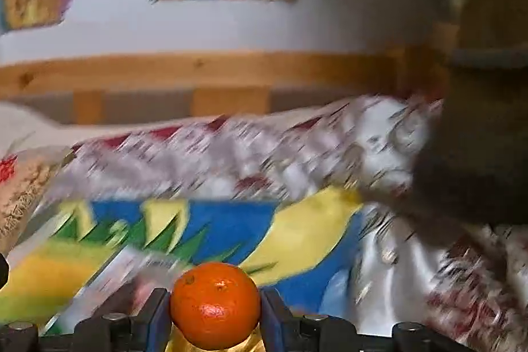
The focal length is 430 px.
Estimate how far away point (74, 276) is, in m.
0.418
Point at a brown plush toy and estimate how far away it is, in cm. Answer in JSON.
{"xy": [514, 76], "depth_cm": 24.7}
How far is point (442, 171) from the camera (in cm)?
30.3
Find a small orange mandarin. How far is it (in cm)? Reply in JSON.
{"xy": [215, 306], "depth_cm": 12.5}
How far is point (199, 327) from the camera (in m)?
0.125
